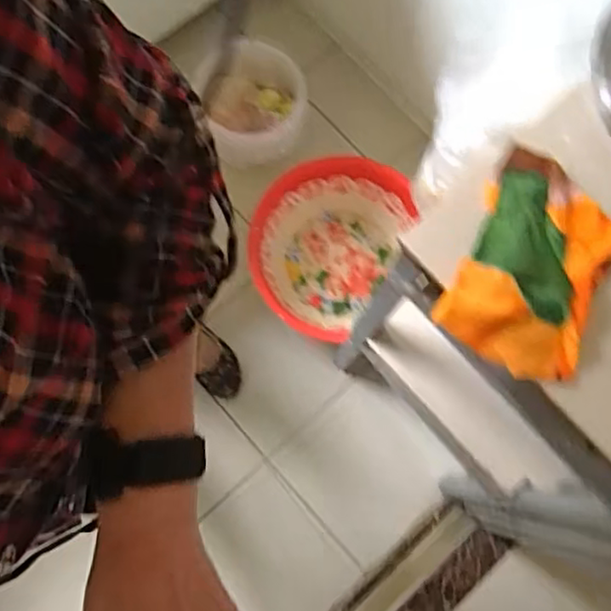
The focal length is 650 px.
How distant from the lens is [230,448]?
4.275 ft

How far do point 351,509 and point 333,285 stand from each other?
1.483 ft

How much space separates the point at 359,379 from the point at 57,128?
1129mm

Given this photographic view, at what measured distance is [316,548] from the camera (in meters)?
1.267

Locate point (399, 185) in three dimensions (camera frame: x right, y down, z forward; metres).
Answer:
(0.192, -0.246, 1.328)

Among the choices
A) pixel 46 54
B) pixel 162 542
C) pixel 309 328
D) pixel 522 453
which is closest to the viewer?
pixel 46 54

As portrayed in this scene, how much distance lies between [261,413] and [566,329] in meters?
0.866

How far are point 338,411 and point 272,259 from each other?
0.352m

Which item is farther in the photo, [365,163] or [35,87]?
[365,163]

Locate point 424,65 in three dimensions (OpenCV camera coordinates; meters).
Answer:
(0.259, -0.525, 1.418)

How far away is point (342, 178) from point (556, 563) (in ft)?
3.320

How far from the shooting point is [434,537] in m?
1.241

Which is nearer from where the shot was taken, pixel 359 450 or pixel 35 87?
pixel 35 87

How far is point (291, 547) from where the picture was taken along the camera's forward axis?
126.8 centimetres

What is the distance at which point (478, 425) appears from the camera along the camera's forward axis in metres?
0.945

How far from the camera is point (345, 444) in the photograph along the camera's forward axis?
1.308 meters

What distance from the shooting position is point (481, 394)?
951mm

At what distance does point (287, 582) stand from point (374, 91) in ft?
3.628

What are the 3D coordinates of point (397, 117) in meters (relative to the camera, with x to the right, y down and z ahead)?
(0.223, -0.452, 1.567)

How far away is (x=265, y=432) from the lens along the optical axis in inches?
51.90

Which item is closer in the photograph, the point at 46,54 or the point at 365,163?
the point at 46,54

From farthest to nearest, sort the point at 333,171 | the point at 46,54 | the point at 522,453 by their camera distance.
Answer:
the point at 333,171 → the point at 522,453 → the point at 46,54

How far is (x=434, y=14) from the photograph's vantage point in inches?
50.60
